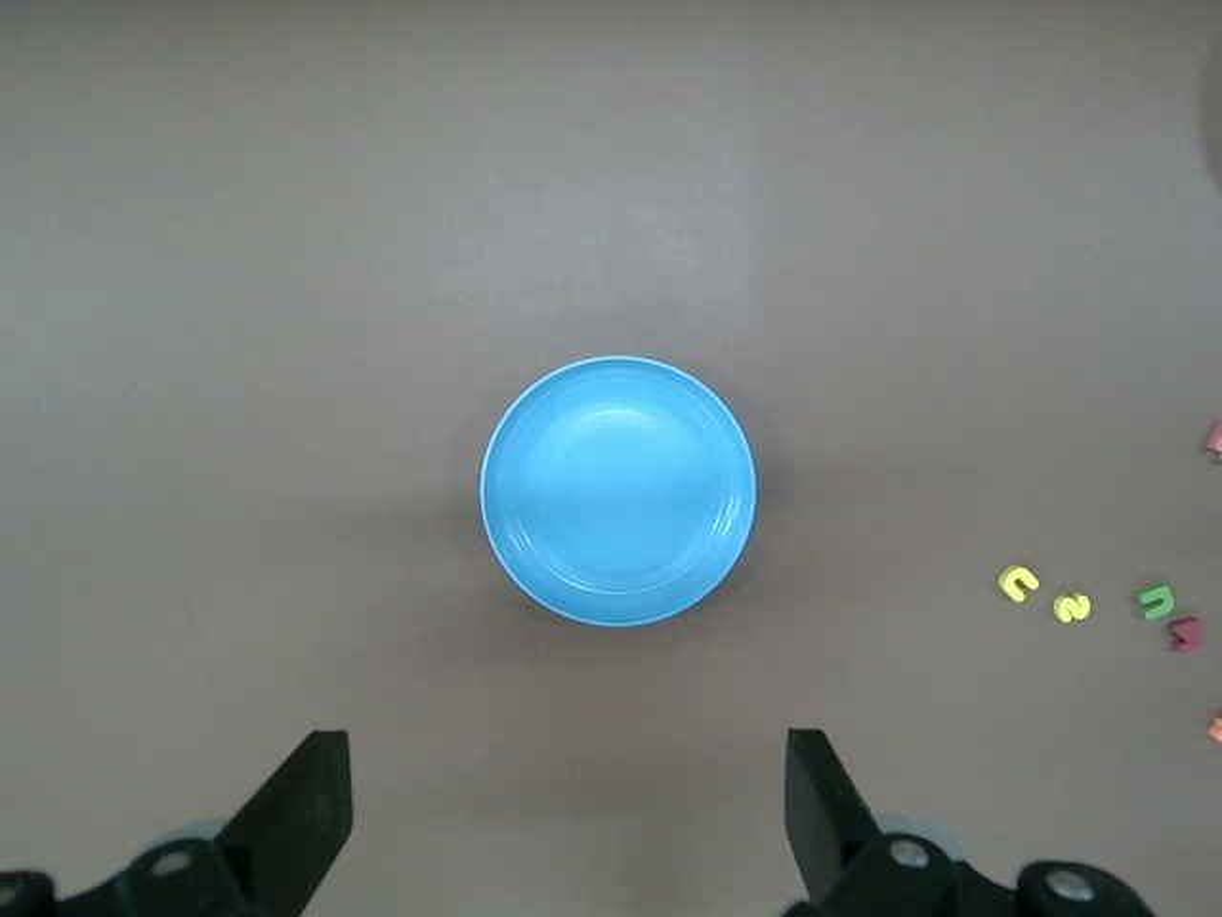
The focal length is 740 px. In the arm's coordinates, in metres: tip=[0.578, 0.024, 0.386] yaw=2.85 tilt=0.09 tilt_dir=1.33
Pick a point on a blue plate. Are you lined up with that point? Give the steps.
Blue plate: at (617, 486)
Where the gripper would land: (600, 456)
Error right in the image ≈ 0.013 m
Error up in the image ≈ -0.022 m
Image right, in the arm's axes = (cos(yaw), sin(yaw)) = (cos(2.85), sin(2.85)) = (-0.958, 0.287)
Image up, in the arm's axes = (-sin(yaw), cos(yaw)) = (-0.287, -0.958)
Move = error right × image right + error up × image up = 0.013 × (-0.958, 0.287) + (-0.022) × (-0.287, -0.958) = (-0.006, 0.025) m
Target = tip + move = (0.578, 0.024) + (-0.006, 0.025) = (0.572, 0.049) m
Length of the move = √((-0.006)² + 0.025²) = 0.026 m
Lined up (within 0.02 m)? 0.026 ≥ 0.02, so no
